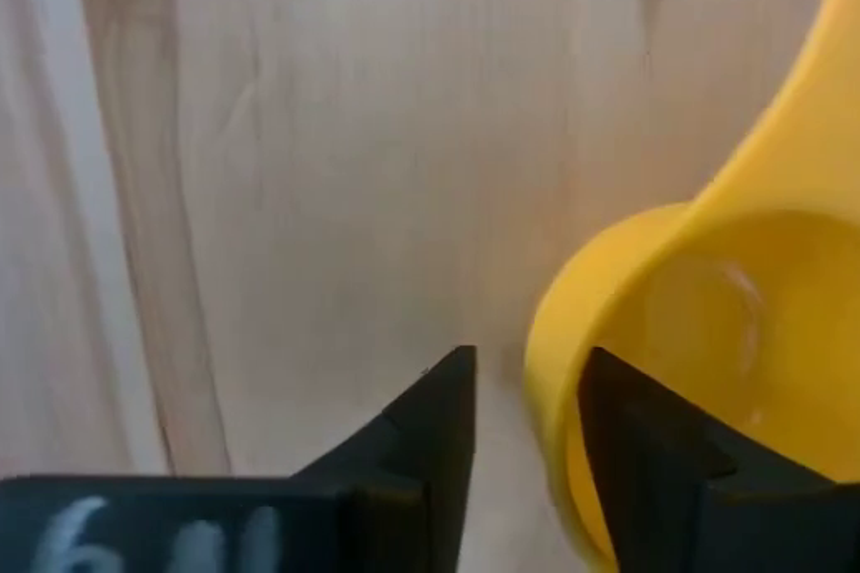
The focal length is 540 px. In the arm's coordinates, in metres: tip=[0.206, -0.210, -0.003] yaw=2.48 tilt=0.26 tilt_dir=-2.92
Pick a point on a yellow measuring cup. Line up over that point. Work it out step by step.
Yellow measuring cup: pixel (801, 314)
Spot straight below the gripper: (524, 359)
Offset right in the image ≈ 0.049 m
Offset up in the image ≈ 0.012 m
Image right, in the arm's axes = (cos(yaw), sin(yaw)) = (cos(2.48), sin(2.48)) = (-0.789, 0.614)
Image up, in the arm's axes = (-sin(yaw), cos(yaw)) = (-0.614, -0.789)
Move = offset right × image right + offset up × image up = 0.049 × (-0.789, 0.614) + 0.012 × (-0.614, -0.789) = (-0.046, 0.021) m
Target = tip + move = (0.206, -0.210) + (-0.046, 0.021) = (0.160, -0.189) m
Length of the move = √((-0.046)² + 0.021²) = 0.051 m
Lined up before the move (within 0.02 m)? 0.051 ≥ 0.02, so no
